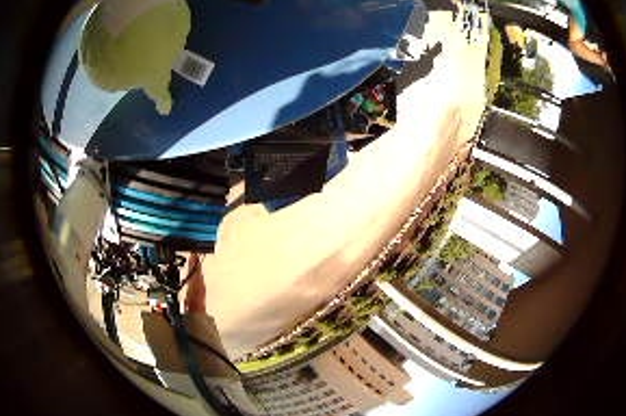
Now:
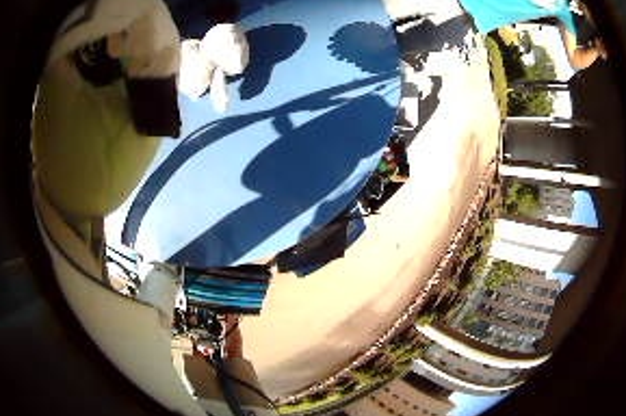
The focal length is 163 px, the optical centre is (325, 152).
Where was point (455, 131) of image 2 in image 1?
[443, 99]
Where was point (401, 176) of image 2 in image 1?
[388, 120]
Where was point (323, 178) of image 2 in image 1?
[322, 41]
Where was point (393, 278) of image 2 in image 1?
[360, 229]
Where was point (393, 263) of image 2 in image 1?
[362, 214]
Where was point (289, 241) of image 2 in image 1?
[258, 123]
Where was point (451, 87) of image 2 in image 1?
[448, 56]
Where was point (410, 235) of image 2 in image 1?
[382, 188]
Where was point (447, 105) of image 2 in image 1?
[440, 70]
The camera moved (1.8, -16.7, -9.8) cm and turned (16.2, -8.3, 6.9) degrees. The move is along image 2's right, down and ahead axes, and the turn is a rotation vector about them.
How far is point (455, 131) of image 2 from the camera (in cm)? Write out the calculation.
In image 1: (443, 99)
Lens distortion: too large to triangulate
Estimated depth ≈ 257.6 cm
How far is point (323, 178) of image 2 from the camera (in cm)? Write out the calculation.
In image 1: (322, 41)
Lens distortion: too large to triangulate
Estimated depth ≈ 36.9 cm
